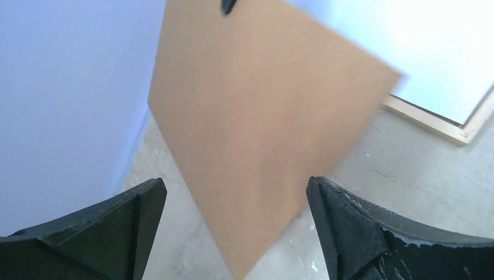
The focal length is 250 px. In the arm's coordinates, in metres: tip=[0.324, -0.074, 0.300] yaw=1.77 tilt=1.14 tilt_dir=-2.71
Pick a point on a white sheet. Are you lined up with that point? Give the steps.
White sheet: at (429, 36)
Where the gripper would land if lowered straight down: (289, 193)
Error right in the picture ≈ 0.174 m
Error up in the picture ≈ 0.240 m
Picture right, in the arm's axes = (cos(yaw), sin(yaw)) = (cos(1.77), sin(1.77)) = (-0.198, 0.980)
Picture up, in the arm's axes = (-sin(yaw), cos(yaw)) = (-0.980, -0.198)
Move = error right * picture right + error up * picture up = 0.174 * (-0.198, 0.980) + 0.240 * (-0.980, -0.198) = (-0.270, 0.123) m
New position = tip + move = (0.324, -0.074) + (-0.270, 0.123) = (0.054, 0.049) m
Distance to move = sqrt((-0.270)^2 + 0.123^2) = 0.297 m
Lined up (within 0.02 m)? 0.297 >= 0.02, so no
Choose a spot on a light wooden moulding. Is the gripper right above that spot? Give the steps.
Light wooden moulding: at (458, 133)
Where the gripper would land if lowered straight down: (289, 193)
Error right in the picture ≈ 0.182 m
Error up in the picture ≈ 0.083 m
Picture right, in the arm's axes = (cos(yaw), sin(yaw)) = (cos(1.77), sin(1.77)) = (-0.198, 0.980)
Picture up, in the arm's axes = (-sin(yaw), cos(yaw)) = (-0.980, -0.198)
Move = error right * picture right + error up * picture up = 0.182 * (-0.198, 0.980) + 0.083 * (-0.980, -0.198) = (-0.117, 0.162) m
New position = tip + move = (0.324, -0.074) + (-0.117, 0.162) = (0.207, 0.088) m
Distance to move = sqrt((-0.117)^2 + 0.162^2) = 0.200 m
Lined up (within 0.02 m)? 0.200 >= 0.02, so no
